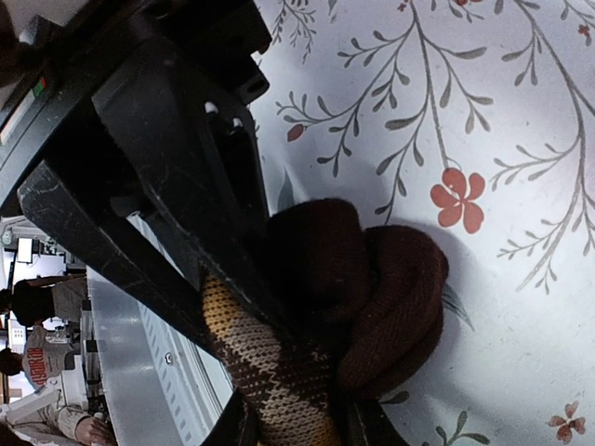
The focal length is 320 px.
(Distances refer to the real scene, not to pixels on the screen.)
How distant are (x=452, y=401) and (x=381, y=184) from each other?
0.231 ft

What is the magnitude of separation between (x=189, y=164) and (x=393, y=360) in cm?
6.6

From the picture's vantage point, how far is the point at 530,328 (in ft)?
0.200

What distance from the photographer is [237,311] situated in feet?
0.248

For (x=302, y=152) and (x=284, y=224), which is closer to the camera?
(x=284, y=224)

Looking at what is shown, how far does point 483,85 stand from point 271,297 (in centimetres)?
8.3

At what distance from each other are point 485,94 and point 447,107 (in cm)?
1.3

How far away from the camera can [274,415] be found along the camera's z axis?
0.210ft

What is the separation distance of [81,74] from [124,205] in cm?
3.7

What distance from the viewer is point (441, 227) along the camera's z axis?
0.273 feet

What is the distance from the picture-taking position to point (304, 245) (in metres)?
0.084

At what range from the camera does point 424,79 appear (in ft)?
0.294

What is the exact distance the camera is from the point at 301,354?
0.237ft

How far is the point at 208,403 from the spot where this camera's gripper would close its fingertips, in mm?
111

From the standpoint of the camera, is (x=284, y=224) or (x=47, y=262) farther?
(x=47, y=262)

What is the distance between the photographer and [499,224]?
0.071 meters

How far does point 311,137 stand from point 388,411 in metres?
0.105

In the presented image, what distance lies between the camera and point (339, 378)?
71 millimetres

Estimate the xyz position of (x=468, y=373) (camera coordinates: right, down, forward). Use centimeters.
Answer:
(4.6, 4.2, 7.1)

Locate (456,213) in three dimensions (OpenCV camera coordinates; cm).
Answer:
(4.3, -0.2, 8.0)

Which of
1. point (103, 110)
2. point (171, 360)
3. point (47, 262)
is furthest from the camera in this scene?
point (47, 262)

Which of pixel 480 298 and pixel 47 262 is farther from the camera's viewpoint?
pixel 47 262

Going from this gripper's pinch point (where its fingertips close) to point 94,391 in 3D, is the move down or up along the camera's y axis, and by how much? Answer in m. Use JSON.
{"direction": "down", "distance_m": 0.393}

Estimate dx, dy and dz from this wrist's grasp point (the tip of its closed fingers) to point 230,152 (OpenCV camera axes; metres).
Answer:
(-0.024, -0.075, 0.010)

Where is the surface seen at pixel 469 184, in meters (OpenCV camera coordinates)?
(0.047, -0.010, 0.078)

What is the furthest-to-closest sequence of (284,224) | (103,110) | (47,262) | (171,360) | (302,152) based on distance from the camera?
(47,262), (171,360), (302,152), (284,224), (103,110)

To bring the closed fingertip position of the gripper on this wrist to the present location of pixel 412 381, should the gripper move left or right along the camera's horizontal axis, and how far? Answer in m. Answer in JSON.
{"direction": "right", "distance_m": 0.033}
